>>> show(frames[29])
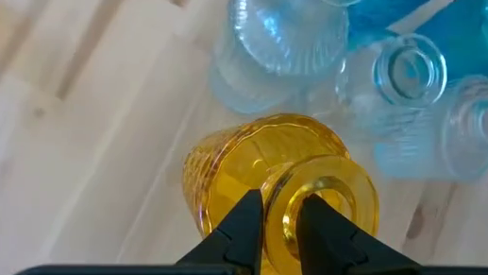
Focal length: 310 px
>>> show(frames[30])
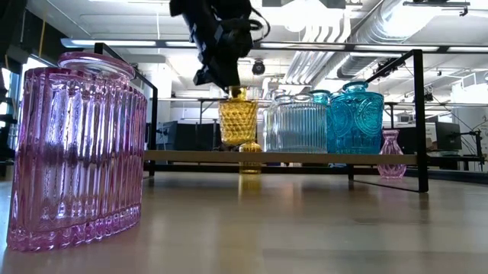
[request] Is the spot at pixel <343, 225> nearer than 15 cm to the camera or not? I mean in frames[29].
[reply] yes
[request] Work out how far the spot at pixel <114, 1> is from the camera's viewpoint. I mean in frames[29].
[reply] approx. 25.1 cm
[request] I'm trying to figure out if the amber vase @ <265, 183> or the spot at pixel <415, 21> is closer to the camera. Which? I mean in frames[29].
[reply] the amber vase @ <265, 183>
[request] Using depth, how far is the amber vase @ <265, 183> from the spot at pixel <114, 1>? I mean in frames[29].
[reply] approx. 22.2 cm
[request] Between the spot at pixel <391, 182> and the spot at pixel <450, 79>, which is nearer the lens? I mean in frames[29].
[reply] the spot at pixel <450, 79>
